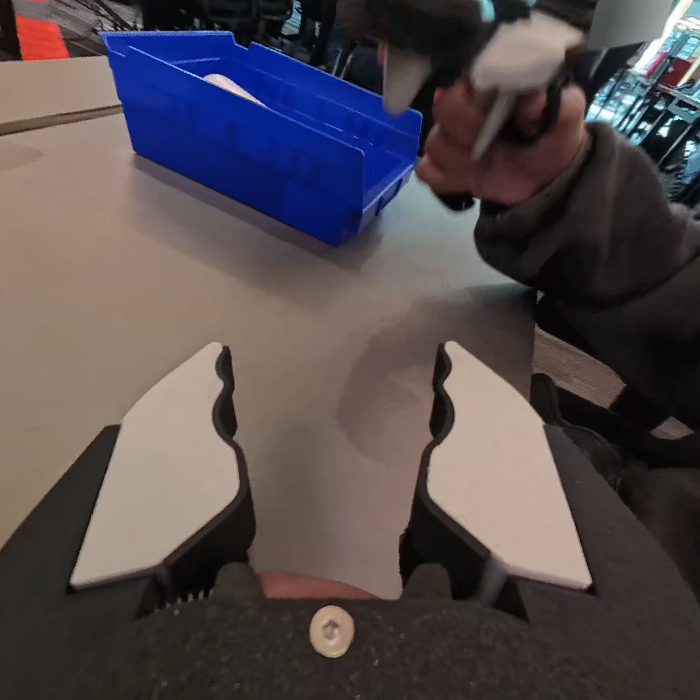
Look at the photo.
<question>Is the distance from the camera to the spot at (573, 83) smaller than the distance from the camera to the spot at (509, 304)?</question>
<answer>yes</answer>
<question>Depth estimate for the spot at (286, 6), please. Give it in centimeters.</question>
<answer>I'd say 323.4 cm.</answer>
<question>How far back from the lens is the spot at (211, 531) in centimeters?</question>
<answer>It's 6.3 cm away.</answer>
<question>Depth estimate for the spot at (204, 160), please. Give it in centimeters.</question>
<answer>Its depth is about 40.4 cm.</answer>
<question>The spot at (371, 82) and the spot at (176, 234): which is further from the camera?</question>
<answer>The spot at (371, 82) is further away.</answer>
